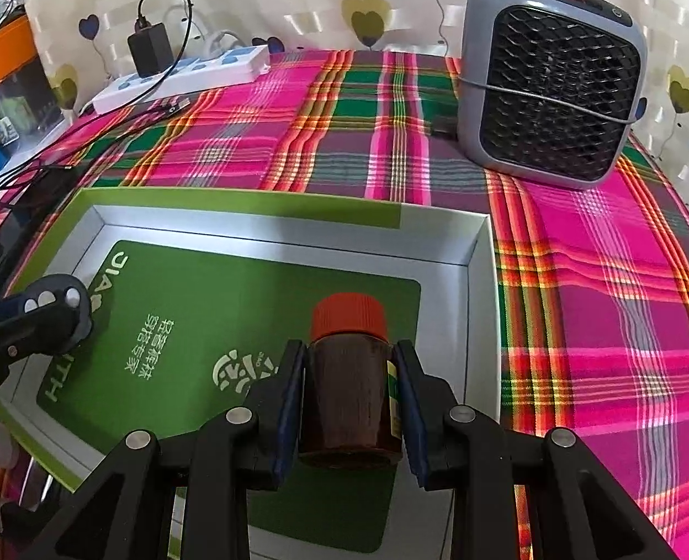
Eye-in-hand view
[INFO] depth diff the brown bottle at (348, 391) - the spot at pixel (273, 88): -207 millimetres
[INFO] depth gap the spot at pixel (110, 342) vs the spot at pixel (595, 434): 37 millimetres
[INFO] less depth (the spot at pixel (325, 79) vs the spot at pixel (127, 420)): the spot at pixel (127, 420)
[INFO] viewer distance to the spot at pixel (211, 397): 127 millimetres
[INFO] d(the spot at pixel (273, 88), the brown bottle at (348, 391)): 313 millimetres
